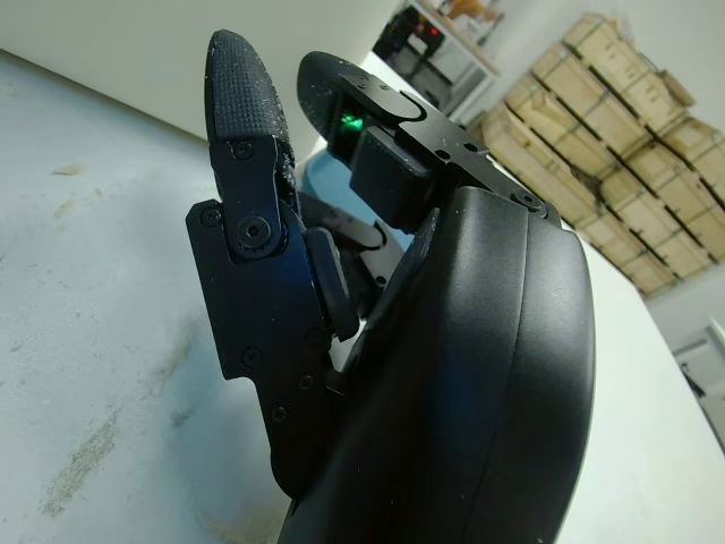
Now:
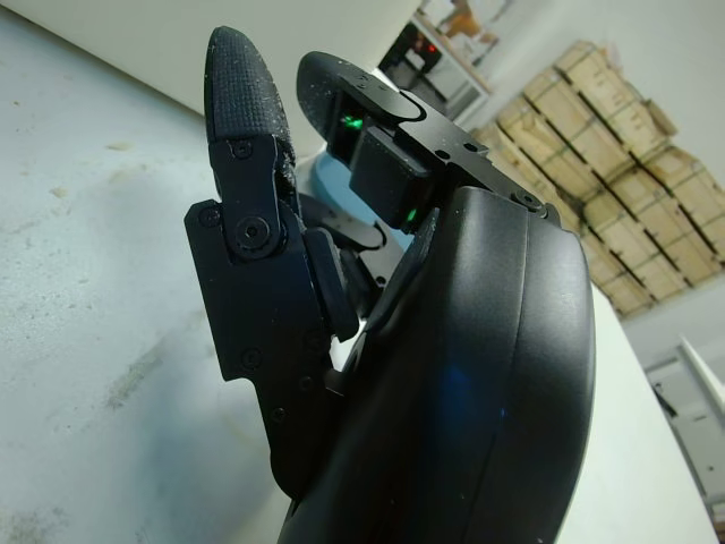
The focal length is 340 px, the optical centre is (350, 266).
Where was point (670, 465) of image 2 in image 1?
[704, 460]
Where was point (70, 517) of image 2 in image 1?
out of view
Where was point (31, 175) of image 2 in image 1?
out of view
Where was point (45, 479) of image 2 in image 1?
out of view
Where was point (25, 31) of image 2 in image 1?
out of view
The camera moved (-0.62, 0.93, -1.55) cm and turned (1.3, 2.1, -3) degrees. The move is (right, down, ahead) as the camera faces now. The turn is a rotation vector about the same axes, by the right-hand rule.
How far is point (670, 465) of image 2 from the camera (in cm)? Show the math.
In image 1: (704, 460)
Lens distortion: too large to triangulate
Estimated depth ~ 34.7 cm
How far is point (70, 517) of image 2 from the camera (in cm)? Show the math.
In image 1: out of view, so can't triangulate
Estimated depth ~ 6.7 cm
